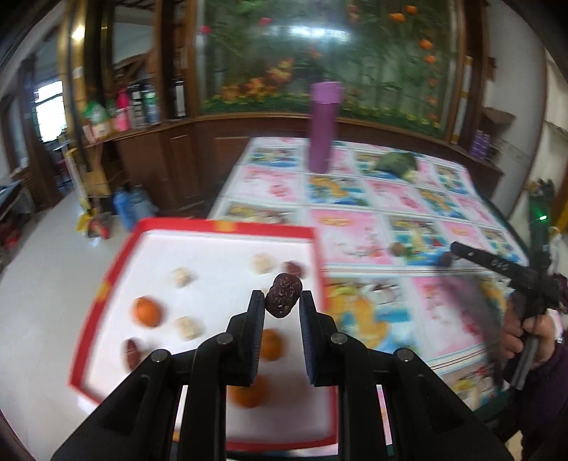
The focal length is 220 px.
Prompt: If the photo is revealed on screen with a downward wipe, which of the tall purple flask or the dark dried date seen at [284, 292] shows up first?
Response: The tall purple flask.

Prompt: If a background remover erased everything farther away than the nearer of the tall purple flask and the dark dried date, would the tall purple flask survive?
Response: No.

